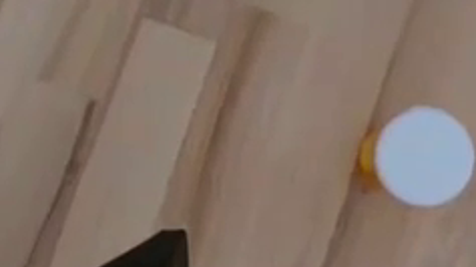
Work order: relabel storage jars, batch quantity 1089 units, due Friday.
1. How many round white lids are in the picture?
There is one round white lid.
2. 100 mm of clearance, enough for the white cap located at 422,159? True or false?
true
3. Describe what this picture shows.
The picture looks down on a wooden surface with a round white-topped container, yellow-orange on its side, at the right and a dark object at the bottom edge.
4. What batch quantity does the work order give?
The batch quantity is 1089 units.
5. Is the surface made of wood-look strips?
Yes, the surface has a pattern of wood-look strips.
